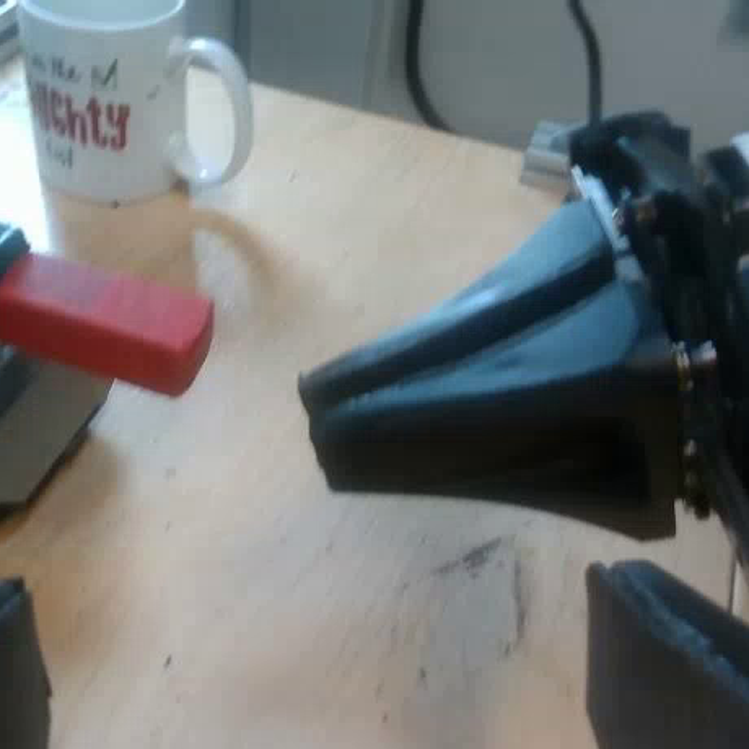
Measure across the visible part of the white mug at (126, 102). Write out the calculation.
Real span ≈ 11.0 cm
Edge pixels: (30, 102), (251, 102)
Span in pixels = 251 - 30 = 221 px
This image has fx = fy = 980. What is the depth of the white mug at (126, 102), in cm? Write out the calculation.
Distance from the camera = focal length * real span / span in pixels = 980 * 11.0 / 221 = 48.8 cm
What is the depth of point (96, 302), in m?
0.221
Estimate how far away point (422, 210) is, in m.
0.533
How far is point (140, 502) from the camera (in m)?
0.372
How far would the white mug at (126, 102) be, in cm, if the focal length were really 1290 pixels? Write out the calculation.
Distance from the camera = focal length * real span / span in pixels = 1290 * 11.0 / 221 = 64.2 cm
